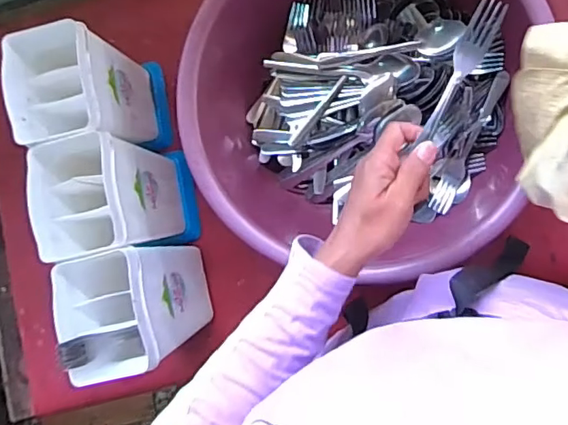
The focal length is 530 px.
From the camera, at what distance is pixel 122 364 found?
0.63 meters

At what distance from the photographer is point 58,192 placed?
61.9cm

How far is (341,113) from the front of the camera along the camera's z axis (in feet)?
2.04

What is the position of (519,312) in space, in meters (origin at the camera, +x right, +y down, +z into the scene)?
(0.190, 0.080, 0.410)

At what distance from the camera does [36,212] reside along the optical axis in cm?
59.8

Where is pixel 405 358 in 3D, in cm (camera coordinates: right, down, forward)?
(7.7, 9.0, 33.3)

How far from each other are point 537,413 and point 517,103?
0.820 ft

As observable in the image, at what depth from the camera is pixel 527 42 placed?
0.37 metres

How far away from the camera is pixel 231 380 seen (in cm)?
41.1

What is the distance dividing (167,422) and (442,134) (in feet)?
1.27

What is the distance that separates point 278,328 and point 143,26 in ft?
1.79

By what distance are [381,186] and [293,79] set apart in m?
0.29

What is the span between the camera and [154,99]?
728 mm

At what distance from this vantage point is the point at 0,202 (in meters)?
0.81

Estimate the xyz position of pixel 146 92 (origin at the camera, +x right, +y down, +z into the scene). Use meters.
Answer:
(-0.169, -0.156, 0.710)

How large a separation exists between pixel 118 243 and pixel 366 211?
11.52 inches

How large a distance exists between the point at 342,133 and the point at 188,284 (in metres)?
0.25

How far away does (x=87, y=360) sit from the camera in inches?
23.83
